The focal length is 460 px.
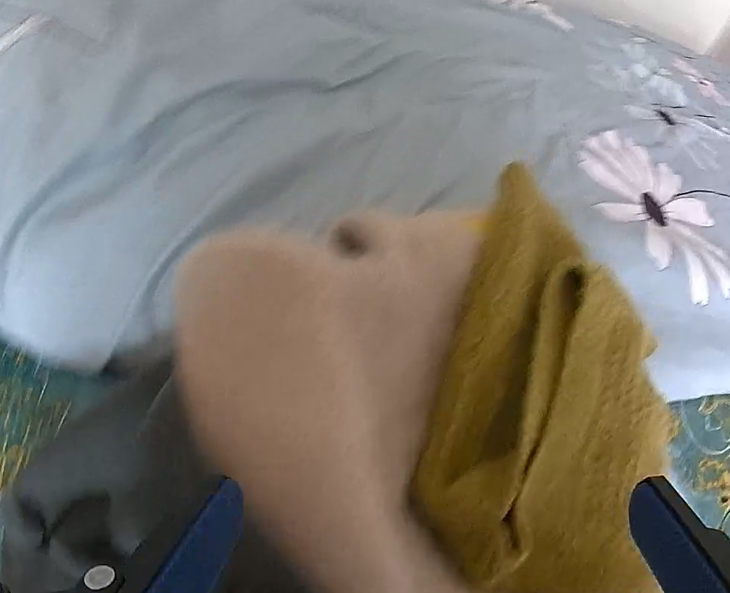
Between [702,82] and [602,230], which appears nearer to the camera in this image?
[602,230]

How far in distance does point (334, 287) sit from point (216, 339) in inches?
2.24

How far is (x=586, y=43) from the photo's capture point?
66.5 cm

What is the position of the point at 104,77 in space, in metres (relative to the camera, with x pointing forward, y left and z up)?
(0.306, 0.221, 0.183)

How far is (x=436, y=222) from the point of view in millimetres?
288

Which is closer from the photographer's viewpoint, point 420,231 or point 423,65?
point 420,231

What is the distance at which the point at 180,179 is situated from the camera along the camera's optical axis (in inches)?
12.91

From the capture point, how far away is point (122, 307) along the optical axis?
0.301 metres

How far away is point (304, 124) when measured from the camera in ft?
1.309

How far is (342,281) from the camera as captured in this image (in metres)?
0.215

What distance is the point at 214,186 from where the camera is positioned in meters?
0.335

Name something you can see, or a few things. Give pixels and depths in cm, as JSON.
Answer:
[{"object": "mustard sweater", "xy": [534, 432], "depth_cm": 23.7}]

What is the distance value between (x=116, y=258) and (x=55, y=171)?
0.090 metres

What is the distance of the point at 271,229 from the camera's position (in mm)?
338

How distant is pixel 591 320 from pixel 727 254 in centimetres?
31.2

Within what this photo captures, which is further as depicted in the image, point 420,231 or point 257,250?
point 420,231

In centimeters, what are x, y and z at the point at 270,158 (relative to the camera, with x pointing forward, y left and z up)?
(36.6, 8.0, 11.5)

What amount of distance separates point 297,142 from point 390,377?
9.63 inches
